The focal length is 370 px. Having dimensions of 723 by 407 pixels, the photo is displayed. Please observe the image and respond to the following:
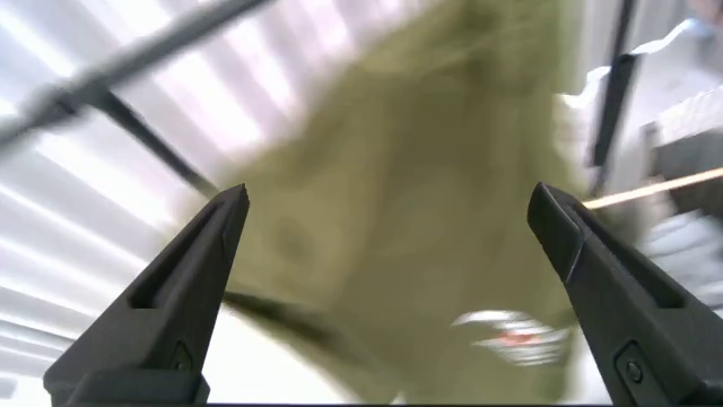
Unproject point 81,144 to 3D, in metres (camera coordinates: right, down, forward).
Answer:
(-0.776, -0.170, 1.000)

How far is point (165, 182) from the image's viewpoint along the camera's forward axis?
3.864 feet

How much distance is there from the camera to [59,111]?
391 mm

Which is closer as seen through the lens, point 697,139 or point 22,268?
point 697,139

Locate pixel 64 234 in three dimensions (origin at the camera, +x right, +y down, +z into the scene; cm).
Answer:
(-96.1, 9.5, 116.7)

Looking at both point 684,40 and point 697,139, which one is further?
point 684,40

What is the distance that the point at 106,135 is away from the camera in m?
1.00

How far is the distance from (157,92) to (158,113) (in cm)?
6.5

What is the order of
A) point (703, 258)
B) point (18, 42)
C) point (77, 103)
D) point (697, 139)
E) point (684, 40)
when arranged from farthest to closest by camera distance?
point (684, 40) > point (697, 139) > point (18, 42) > point (703, 258) > point (77, 103)

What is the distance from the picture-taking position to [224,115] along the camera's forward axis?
43.33 inches

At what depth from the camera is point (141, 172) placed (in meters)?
1.13

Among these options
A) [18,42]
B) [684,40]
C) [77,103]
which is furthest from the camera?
[684,40]

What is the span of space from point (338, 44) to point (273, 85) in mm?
226

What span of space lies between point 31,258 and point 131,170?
18.68 inches

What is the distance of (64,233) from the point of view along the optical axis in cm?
116.3

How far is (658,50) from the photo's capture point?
1.51 meters

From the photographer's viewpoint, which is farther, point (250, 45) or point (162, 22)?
point (250, 45)

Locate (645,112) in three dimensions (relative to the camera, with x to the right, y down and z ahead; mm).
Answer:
(1082, -354, 1376)

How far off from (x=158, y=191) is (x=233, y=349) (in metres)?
0.70

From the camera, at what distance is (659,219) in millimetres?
761

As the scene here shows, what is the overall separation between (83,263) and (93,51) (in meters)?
0.77

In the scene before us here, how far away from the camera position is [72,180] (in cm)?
107.1

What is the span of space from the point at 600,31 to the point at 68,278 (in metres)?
2.13
